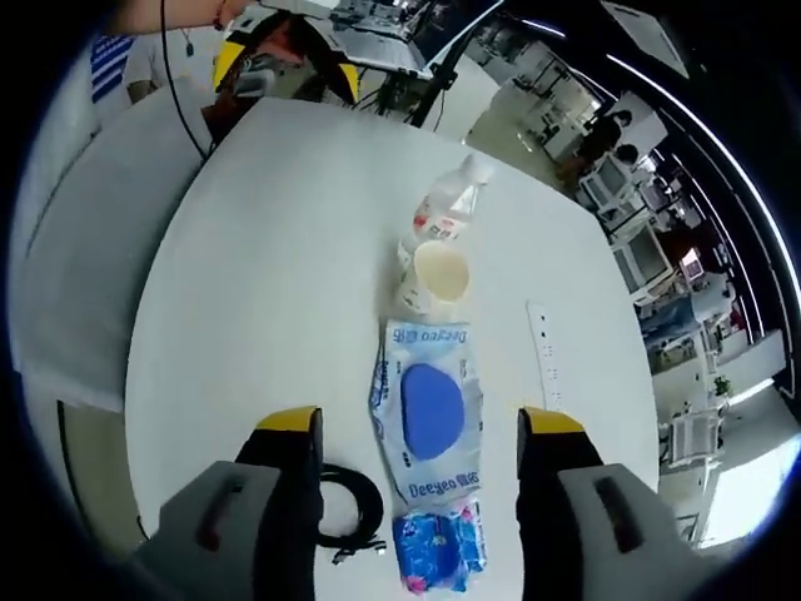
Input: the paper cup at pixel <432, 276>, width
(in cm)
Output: 6.3 centimetres
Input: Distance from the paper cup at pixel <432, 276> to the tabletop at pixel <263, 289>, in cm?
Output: 19.1 centimetres
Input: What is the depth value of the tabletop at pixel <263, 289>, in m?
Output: 0.265 metres
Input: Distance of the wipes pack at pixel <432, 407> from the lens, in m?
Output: 0.273 metres
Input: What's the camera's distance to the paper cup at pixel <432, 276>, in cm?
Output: 26.8 centimetres
